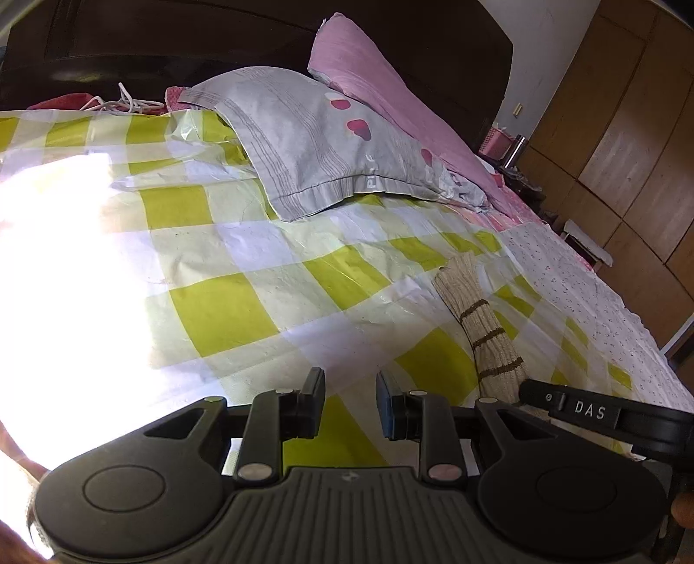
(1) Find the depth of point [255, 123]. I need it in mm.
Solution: 319 millimeters
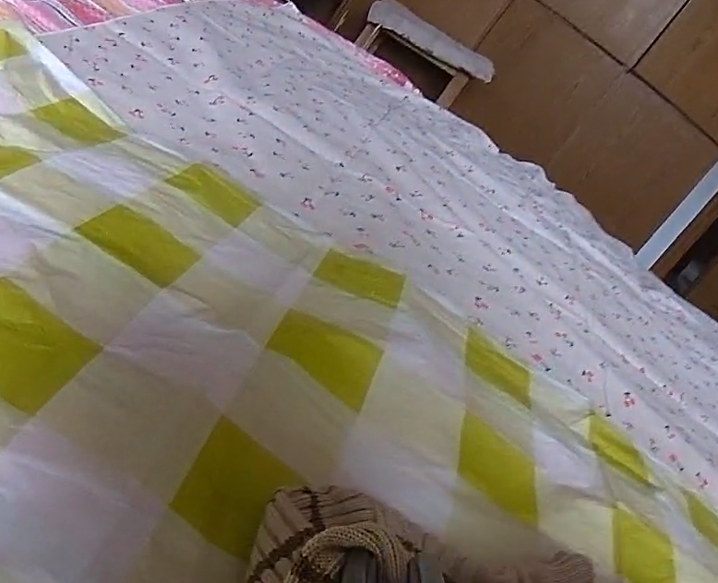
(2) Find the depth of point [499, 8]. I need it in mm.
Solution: 1991 millimeters
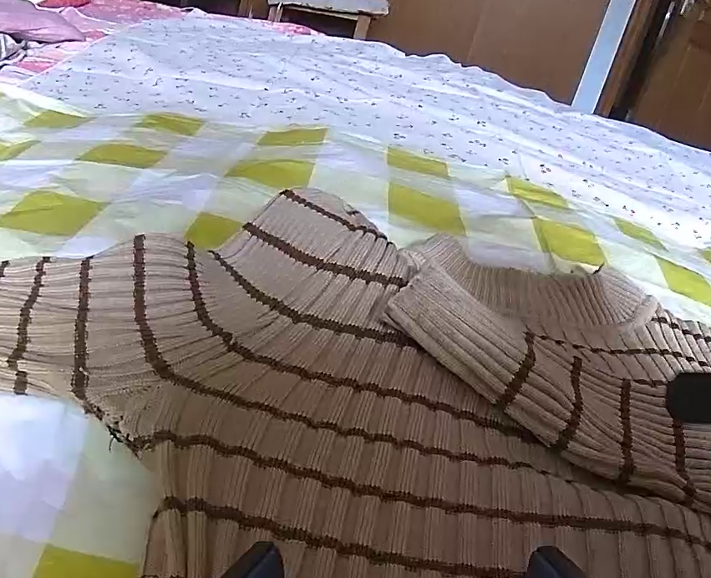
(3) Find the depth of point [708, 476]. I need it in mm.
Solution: 242 millimeters
